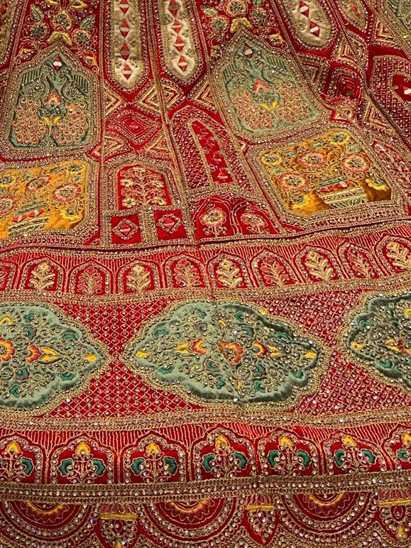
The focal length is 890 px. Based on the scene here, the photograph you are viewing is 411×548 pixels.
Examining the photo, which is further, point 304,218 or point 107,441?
point 304,218

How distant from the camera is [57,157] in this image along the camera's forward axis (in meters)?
1.05

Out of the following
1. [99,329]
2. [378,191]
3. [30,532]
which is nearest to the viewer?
[30,532]

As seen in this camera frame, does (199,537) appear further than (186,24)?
No

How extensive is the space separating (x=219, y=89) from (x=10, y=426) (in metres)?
0.56

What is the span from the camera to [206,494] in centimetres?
73

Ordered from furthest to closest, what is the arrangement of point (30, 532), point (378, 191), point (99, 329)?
1. point (378, 191)
2. point (99, 329)
3. point (30, 532)

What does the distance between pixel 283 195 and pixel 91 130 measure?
251 mm

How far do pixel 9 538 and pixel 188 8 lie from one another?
2.42ft

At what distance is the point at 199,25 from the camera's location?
3.81ft

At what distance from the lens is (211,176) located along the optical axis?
1.04 meters

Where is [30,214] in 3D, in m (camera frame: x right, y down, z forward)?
(-0.19, -0.07, 0.97)

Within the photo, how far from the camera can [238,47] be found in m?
1.16

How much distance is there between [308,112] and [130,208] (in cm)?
28

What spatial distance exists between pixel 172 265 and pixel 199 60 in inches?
13.5

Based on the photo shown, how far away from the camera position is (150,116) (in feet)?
3.64

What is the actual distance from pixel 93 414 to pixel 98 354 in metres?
0.07

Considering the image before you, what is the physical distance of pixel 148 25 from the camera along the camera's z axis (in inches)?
45.6

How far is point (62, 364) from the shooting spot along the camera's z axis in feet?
2.68

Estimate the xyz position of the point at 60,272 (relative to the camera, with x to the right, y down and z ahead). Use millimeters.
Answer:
(-148, -2, 909)

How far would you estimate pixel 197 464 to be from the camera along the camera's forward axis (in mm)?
738

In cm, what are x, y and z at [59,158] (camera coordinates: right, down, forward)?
(-17, -14, 105)

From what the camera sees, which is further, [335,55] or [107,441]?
[335,55]
